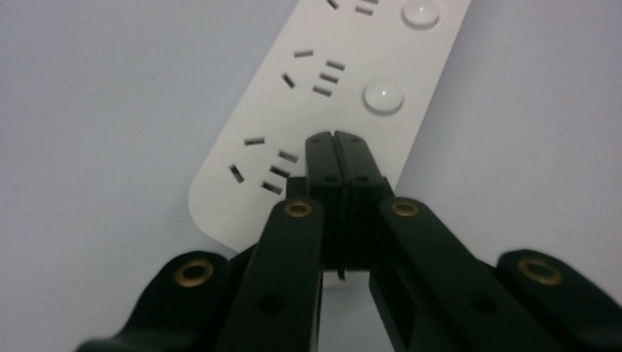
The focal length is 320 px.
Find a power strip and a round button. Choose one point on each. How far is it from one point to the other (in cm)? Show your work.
Power strip: at (348, 75), depth ≈ 13.0 cm
Round button: at (421, 19), depth ≈ 13.4 cm
Difference across the image ≈ 4.1 cm
Depth difference = 13.4 - 13.0 = 0.4 cm
Straight-line distance = √(difference across the image² + depth difference²) = √(4.1² + 0.4²) = 4.1 cm
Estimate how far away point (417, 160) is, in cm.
14.6
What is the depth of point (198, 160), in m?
0.154
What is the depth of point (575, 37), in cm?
16.0
